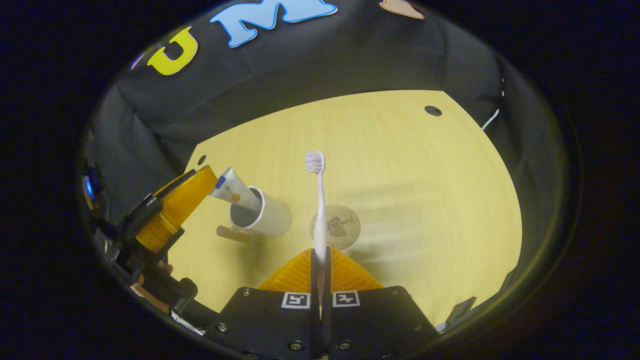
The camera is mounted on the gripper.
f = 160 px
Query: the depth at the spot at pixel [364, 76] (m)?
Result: Maybe 0.399 m.
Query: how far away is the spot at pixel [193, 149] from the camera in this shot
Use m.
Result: That's 0.699 m.
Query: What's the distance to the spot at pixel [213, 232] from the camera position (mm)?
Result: It's about 365 mm away.
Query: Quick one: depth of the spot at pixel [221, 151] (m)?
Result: 0.560 m.
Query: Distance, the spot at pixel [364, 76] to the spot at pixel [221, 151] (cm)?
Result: ~62.8 cm
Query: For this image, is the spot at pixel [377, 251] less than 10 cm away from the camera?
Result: no
